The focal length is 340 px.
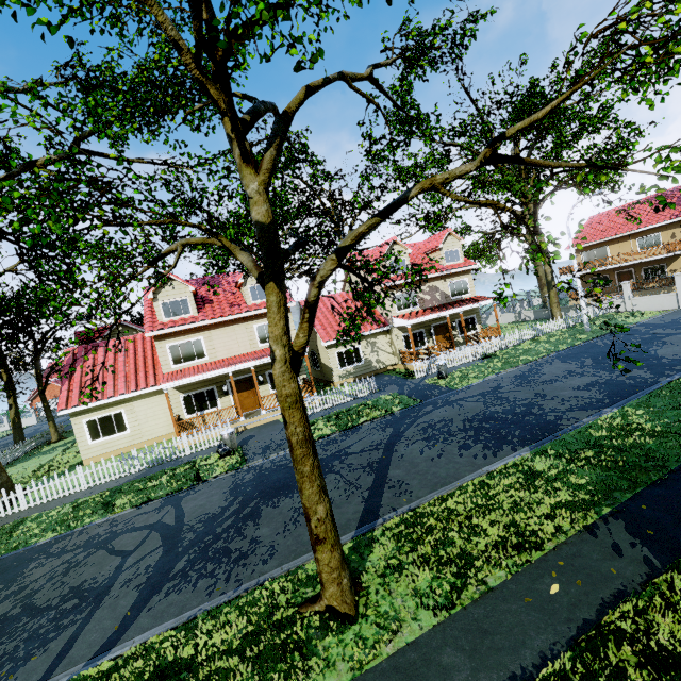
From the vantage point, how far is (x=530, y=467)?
28.5ft

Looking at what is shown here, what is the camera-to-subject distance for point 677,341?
16641mm

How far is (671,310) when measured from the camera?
24.2m

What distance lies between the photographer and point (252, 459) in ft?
46.4

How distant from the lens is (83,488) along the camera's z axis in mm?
14961

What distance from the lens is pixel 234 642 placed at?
18.0ft

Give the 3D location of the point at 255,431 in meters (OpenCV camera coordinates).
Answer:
(-4.43, 4.76, 17.81)

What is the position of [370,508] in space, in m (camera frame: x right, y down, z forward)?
(0.77, 4.25, 8.64)

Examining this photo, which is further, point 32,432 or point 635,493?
point 32,432

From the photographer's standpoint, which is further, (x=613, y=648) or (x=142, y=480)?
(x=142, y=480)

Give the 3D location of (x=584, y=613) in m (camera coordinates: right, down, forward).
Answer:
(3.36, 3.75, 4.68)

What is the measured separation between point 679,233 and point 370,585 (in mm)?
41922

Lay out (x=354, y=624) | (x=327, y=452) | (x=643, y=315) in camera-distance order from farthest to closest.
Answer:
(x=643, y=315), (x=327, y=452), (x=354, y=624)

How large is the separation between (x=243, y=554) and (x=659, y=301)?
106 ft

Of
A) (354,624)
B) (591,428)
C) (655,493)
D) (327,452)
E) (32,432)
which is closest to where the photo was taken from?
(354,624)

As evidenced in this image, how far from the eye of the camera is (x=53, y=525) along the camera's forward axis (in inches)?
478

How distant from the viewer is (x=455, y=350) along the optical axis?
955 inches

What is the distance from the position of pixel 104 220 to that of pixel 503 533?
8870mm

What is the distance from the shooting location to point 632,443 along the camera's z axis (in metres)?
8.47

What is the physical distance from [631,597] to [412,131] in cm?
2689

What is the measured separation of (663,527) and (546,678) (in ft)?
12.1

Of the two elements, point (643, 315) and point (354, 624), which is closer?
point (354, 624)

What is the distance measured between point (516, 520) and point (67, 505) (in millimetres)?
16146
